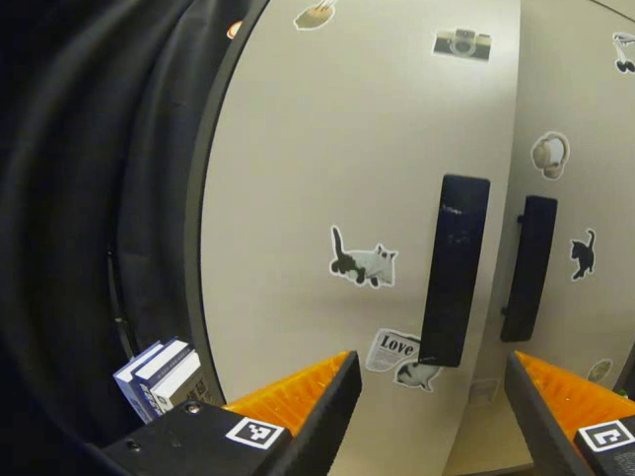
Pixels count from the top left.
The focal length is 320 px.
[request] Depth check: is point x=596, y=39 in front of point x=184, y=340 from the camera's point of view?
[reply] yes
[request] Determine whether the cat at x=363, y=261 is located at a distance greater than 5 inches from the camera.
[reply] yes
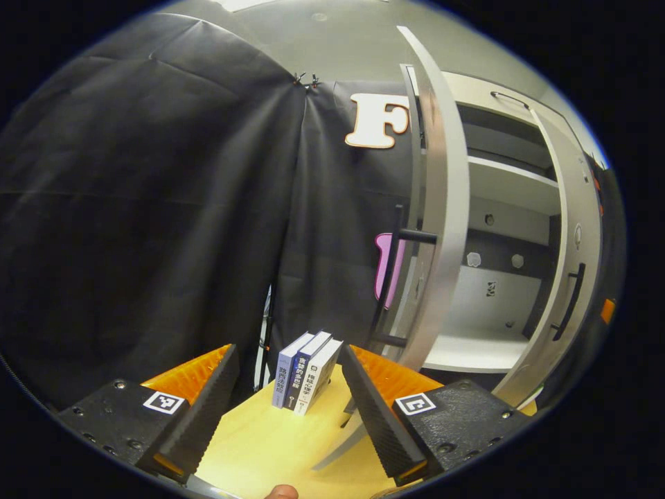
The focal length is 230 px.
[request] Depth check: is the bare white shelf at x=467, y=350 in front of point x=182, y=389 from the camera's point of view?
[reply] no
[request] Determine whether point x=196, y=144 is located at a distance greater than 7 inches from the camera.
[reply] yes
